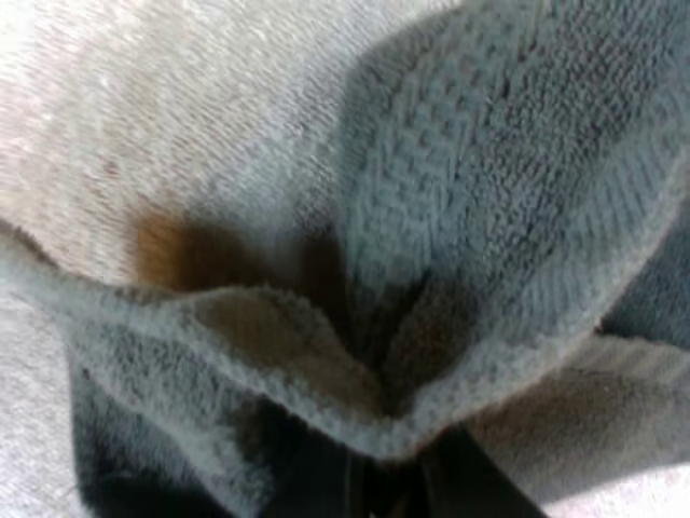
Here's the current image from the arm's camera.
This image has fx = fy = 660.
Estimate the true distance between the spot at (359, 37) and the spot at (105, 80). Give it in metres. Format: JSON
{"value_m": 0.084}
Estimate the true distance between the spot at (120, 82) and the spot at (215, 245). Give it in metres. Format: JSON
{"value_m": 0.061}
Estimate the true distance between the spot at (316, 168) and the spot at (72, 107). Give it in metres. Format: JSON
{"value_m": 0.082}
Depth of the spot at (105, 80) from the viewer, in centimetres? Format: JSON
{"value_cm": 21.5}
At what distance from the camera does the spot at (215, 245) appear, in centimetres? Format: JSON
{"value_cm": 22.2}
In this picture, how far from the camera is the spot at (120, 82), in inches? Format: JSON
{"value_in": 8.5}
